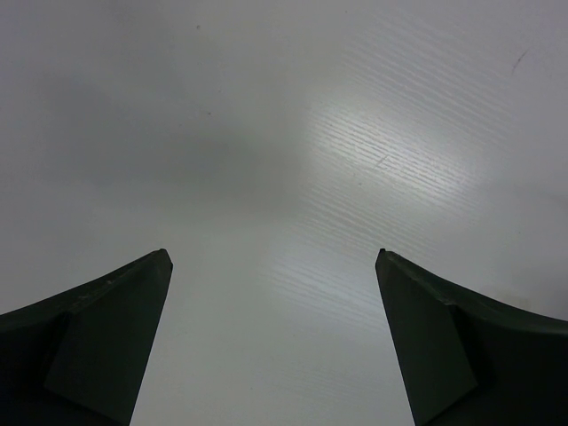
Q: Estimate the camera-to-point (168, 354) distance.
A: 300 millimeters.
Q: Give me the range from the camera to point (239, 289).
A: 281 millimeters.
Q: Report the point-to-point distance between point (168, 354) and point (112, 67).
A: 230 millimeters.
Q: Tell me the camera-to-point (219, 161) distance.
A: 245 millimeters.
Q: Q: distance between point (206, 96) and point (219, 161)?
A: 44 millimeters.
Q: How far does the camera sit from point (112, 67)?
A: 220 millimeters.
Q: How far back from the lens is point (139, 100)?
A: 228 millimeters.
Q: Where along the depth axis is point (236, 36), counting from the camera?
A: 218 millimeters.
